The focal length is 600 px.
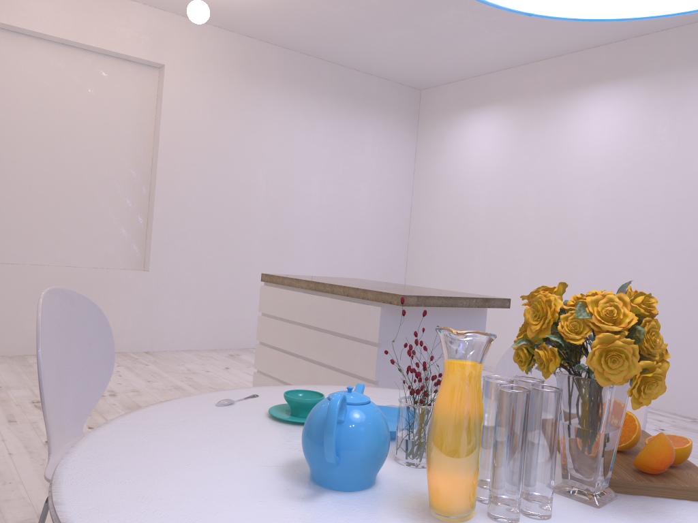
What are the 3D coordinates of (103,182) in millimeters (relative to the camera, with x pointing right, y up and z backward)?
(-2061, 660, -5069)

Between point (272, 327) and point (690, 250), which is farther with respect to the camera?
point (690, 250)

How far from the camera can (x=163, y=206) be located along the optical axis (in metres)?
5.25

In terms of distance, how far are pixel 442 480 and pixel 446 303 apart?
5.67 ft

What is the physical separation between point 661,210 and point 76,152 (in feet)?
15.3

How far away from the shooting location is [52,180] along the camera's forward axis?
4.84 metres

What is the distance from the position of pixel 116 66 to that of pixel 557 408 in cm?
512

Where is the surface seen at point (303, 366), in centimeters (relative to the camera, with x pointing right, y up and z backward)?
(-22, -51, -291)

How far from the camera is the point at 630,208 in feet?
15.9

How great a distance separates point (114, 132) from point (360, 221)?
8.61 feet

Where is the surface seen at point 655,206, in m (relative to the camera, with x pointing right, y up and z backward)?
(2.38, 0.43, -4.69)

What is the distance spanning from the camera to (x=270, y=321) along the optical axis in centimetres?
319

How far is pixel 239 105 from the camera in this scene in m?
5.61

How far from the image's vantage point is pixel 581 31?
4.88 metres

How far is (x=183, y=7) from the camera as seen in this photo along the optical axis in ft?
16.6

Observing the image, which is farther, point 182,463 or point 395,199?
point 395,199

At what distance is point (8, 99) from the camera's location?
182 inches

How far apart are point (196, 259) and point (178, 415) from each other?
4.36m

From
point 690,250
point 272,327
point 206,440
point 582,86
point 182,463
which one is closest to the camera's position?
point 182,463

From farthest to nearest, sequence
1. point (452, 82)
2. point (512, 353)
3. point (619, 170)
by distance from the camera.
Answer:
point (452, 82) > point (619, 170) > point (512, 353)

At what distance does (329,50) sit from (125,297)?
2988mm

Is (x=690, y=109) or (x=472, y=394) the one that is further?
(x=690, y=109)

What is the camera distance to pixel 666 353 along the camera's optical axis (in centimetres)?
93
